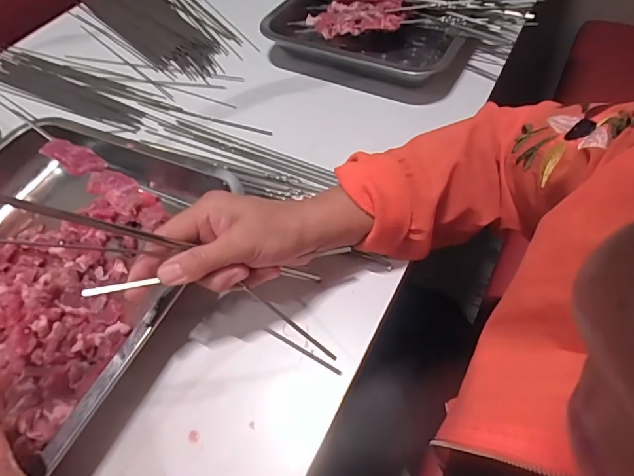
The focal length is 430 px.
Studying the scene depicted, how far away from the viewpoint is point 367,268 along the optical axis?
0.38m

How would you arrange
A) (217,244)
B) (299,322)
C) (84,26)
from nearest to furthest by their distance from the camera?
(217,244)
(299,322)
(84,26)

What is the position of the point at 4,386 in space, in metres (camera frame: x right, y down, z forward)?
(-0.232, 0.109, 0.346)

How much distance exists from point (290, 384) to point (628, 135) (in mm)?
282

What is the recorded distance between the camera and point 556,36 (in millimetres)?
983

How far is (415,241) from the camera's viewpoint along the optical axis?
1.149 feet

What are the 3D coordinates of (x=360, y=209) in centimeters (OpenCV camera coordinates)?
(3.5, -2.3, 33.0)

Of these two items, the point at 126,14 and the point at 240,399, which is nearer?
the point at 240,399

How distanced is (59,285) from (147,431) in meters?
0.13

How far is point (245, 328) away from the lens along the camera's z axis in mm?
362

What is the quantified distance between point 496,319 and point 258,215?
19.2 centimetres

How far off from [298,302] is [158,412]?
0.13 metres

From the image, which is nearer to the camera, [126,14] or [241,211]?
[241,211]

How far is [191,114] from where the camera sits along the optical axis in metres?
0.53

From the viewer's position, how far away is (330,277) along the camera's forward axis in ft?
1.24

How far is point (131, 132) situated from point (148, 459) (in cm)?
36.2

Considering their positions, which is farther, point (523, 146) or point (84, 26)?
point (84, 26)

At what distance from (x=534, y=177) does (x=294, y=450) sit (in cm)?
26.0

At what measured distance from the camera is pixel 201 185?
41.1cm

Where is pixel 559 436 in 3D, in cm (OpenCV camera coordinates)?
(12.3, 10.0, 21.8)

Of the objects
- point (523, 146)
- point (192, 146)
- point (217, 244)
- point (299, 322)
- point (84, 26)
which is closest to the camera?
point (217, 244)

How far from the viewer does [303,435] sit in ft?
1.04

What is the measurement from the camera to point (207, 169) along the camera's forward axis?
406 millimetres
